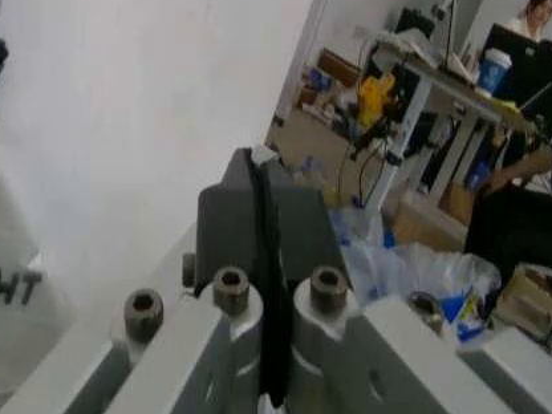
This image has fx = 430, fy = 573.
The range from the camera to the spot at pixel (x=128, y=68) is 0.429 metres.
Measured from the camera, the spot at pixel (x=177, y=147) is 0.556 metres away.
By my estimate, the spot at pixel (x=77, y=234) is 0.461 metres from the camera.
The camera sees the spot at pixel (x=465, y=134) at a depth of 2.881 metres.
